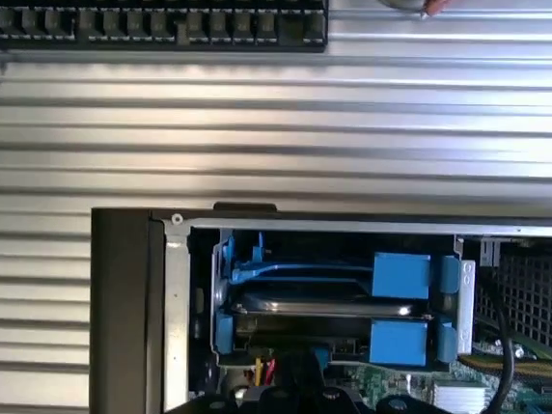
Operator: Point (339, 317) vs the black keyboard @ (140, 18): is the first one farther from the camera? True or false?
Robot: false
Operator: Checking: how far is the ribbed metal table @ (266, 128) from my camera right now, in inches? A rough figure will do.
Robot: It's 14 in away.
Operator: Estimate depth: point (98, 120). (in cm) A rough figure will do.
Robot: It's about 34 cm away.
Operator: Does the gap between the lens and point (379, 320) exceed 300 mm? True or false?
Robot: false
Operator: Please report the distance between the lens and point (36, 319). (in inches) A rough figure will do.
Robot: The camera is 13 in from point (36, 319).
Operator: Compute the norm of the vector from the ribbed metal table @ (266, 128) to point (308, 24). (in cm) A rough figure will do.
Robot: My estimate is 9 cm.
